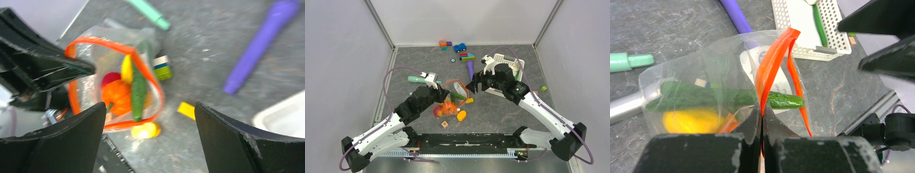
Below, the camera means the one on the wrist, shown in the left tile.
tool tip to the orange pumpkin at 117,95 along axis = 111 millimeters
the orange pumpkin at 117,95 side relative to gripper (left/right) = Left
